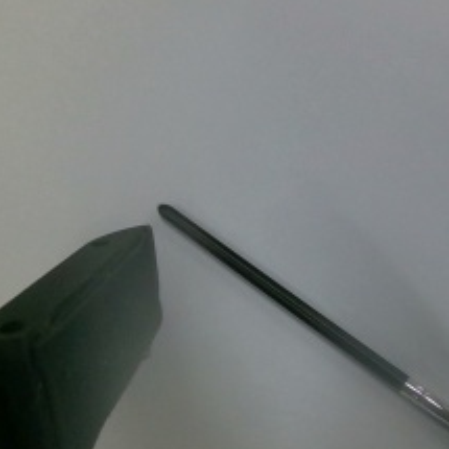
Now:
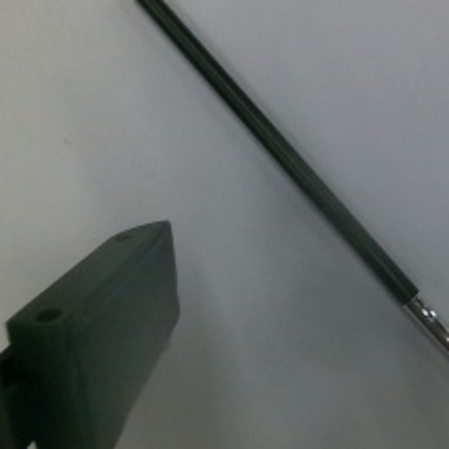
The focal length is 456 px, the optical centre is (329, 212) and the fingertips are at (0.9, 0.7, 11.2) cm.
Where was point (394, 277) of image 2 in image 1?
[385, 367]
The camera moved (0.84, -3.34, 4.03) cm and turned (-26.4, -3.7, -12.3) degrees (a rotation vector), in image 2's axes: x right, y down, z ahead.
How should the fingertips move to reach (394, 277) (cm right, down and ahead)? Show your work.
Same point in image 1: (385, 367)
Lens distortion: small
Without the rotation = (385, 367) rotated by (26.4, 3.7, 12.3) degrees = (401, 164)
Parallax in y = 164 - 277 = -113 px
Pixels from centre = 164 - 212 = -48 px
Depth = (focal length · move down - pixels from centre · move ahead) / parallax = (456 · (-3.34) - (-48) · 4.03) / (-113) = (-1523.04 - (-193.44)) / (-113) = -1329.6 / (-113) = 11.8 cm
Right of the camera = (x - centre x) · depth / focal length = (394 - 329) · 11.8 / 456 = 1.7 cm
Down from the camera = (y - centre y) · depth / focal length = (277 - 212) · 11.8 / 456 = 1.7 cm
Offset = (right, down, depth) - fingertips = (1.7, 1.7, 11.8) - (0.9, 0.7, 11.2) = (0.8, 1.0, 0.6) cm
Between the fingers? maybe
